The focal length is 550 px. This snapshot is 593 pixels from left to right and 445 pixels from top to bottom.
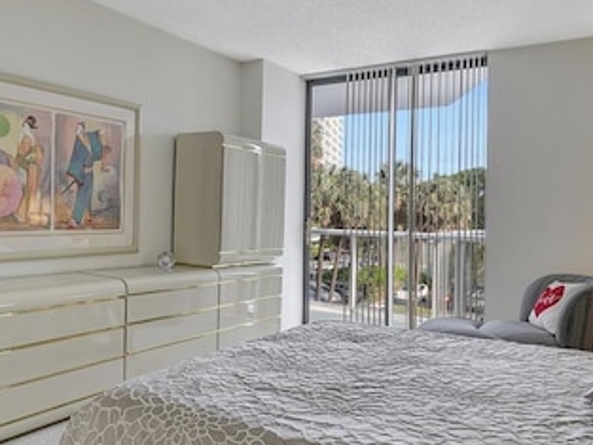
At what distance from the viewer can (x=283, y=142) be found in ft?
17.4

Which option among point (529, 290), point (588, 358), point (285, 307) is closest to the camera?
point (588, 358)

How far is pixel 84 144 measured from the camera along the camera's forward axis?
11.7 feet

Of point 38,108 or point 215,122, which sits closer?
point 38,108

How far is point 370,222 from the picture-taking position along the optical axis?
5240 mm

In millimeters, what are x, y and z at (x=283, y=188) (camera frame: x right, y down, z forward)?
(-131, -304, 4994)

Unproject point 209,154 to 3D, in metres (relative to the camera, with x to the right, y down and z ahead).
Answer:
(-0.68, -0.52, 4.22)

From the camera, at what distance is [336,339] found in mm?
2746

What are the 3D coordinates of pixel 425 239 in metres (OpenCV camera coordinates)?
(1.12, 0.15, 4.99)

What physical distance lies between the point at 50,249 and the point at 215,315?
1308mm

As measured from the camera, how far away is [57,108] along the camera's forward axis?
11.1 ft

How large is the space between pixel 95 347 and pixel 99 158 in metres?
1.30

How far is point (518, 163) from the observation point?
4.49m

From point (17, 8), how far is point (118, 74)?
0.81 m

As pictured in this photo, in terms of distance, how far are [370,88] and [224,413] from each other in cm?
415

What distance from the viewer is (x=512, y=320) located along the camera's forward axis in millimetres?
4268

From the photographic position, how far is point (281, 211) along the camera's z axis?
4.97 meters

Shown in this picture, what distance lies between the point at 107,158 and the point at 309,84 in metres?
2.54

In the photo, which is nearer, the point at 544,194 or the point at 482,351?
the point at 482,351

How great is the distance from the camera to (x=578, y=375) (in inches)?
89.4

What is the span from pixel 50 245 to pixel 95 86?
112 centimetres

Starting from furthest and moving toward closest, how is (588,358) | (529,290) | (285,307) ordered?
1. (285,307)
2. (529,290)
3. (588,358)

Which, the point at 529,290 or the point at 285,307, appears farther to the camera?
the point at 285,307
